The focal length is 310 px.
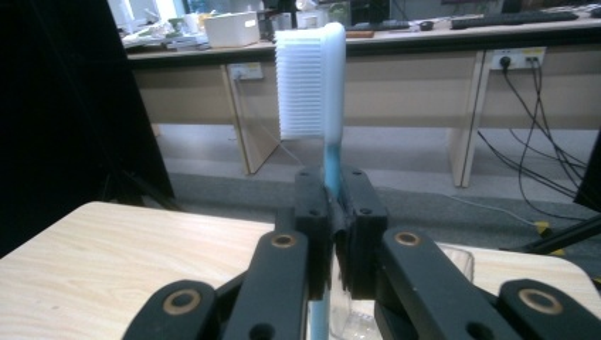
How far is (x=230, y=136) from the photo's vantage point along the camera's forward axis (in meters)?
2.563

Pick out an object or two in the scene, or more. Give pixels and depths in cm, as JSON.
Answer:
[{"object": "toothbrush", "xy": [328, 85], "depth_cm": 8.5}]

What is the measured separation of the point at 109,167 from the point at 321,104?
1635 mm

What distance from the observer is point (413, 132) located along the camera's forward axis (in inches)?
88.16

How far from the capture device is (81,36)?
121.1 centimetres

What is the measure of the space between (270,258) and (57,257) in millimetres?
566

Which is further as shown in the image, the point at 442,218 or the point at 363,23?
the point at 363,23

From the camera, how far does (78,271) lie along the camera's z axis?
0.444m

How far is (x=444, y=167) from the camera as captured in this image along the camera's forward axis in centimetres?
179.4

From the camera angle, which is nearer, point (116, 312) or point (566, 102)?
point (116, 312)

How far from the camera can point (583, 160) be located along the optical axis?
5.435ft

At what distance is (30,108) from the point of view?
114.3 cm

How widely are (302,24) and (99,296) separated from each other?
65.39 inches

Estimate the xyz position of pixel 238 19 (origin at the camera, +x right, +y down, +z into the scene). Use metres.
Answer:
(-0.299, -0.738, 1.501)

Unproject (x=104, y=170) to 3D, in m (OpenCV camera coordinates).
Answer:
(-0.933, 0.004, 1.458)

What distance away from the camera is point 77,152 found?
4.408 feet

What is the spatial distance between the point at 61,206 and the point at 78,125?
35.4 cm

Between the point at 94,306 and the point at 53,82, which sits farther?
the point at 53,82
